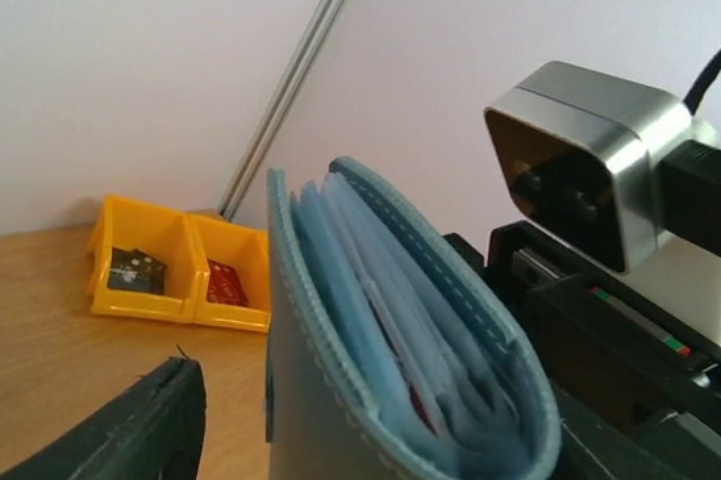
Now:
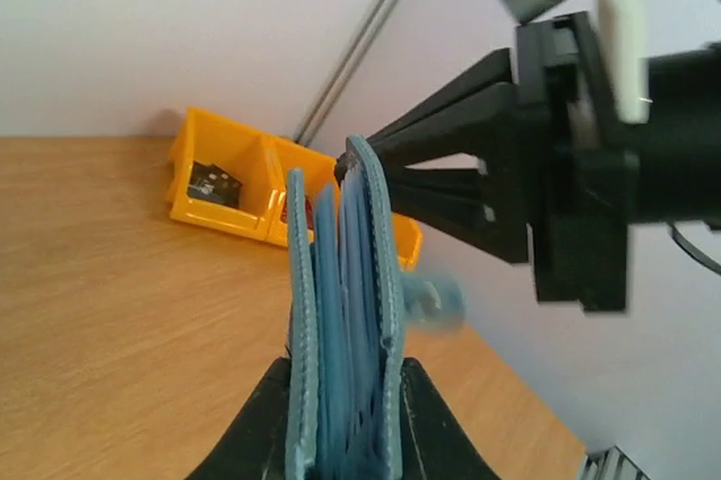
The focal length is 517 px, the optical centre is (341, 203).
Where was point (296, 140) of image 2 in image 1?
[221, 210]
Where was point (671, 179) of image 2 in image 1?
moved
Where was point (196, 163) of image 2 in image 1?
[117, 251]
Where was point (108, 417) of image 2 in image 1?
out of view
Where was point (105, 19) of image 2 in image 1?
[12, 121]
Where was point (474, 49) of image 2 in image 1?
[381, 115]
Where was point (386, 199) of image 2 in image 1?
moved
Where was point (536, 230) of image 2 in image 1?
moved
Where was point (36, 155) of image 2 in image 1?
out of view
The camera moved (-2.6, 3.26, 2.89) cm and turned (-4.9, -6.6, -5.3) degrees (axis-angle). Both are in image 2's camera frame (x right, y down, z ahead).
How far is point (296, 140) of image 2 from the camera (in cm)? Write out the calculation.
Same point in image 1: (221, 210)
Lens distortion: small
Corrected for the turn = (221, 210) rotated by (4.9, 6.6, 5.3) degrees = (284, 158)
Parallax in y = 158 - 140 = 18 px
Pixels from centre = 158 - 203 = -45 px
Depth = (focal length * move down - pixels from centre * move ahead) / parallax = (517 * 3.26 - (-45) * 2.89) / 18 = (1685.42 - (-130.05)) / 18 = 1815.47 / 18 = 100.9 cm
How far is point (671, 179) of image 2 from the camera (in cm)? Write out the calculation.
Same point in image 1: it moved, so can't triangulate
Estimated depth: about 15.0 cm
